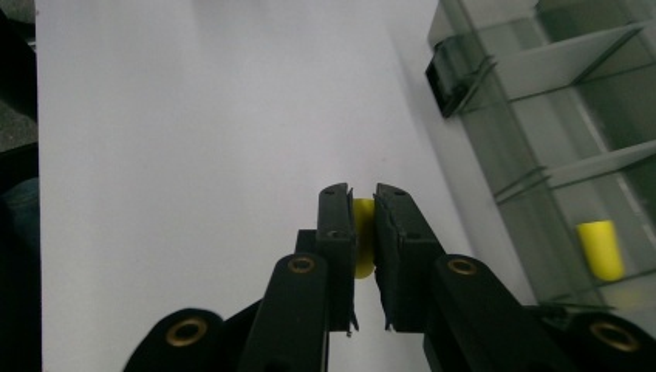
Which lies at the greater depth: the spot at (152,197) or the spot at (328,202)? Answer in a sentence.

In this photo, of the spot at (152,197) and the spot at (328,202), the more distant one is the spot at (152,197).

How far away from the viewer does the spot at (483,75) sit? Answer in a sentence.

Relative to the camera, the spot at (483,75) sits at a depth of 135 mm.

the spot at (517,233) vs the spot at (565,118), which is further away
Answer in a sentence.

Of the spot at (517,233) and the spot at (565,118), the one farther from the camera is the spot at (565,118).

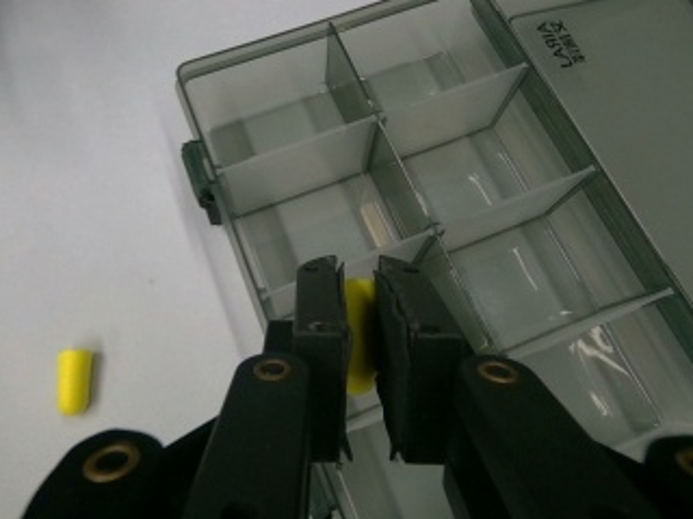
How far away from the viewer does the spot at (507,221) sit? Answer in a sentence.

Relative to the camera, the spot at (507,221) sits at a depth of 195 mm.

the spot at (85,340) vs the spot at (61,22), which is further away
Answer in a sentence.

Of the spot at (85,340) and the spot at (61,22), the one farther from the camera is the spot at (61,22).

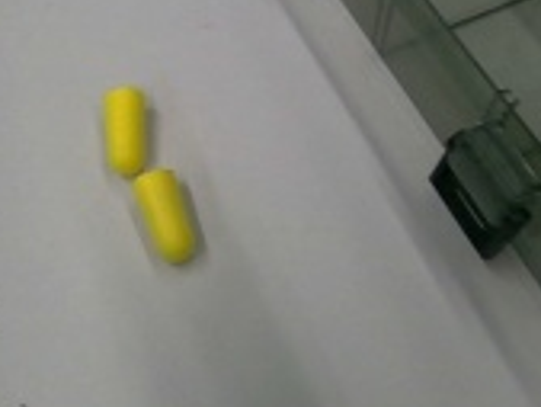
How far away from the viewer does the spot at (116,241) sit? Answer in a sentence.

Relative to the camera, the spot at (116,241) sits at a depth of 192 mm.

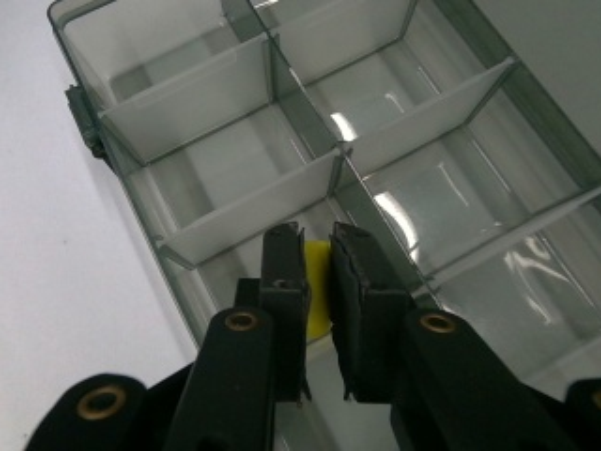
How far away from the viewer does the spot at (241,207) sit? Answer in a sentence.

Relative to the camera, the spot at (241,207) sits at a depth of 124 mm.

